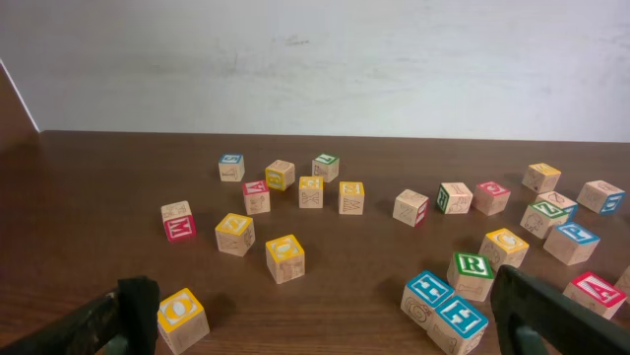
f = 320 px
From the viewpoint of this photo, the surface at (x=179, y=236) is 37 cm away.
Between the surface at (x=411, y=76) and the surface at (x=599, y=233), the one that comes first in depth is the surface at (x=599, y=233).
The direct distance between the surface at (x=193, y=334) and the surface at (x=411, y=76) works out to 52 cm.
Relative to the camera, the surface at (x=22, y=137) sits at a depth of 62 cm.
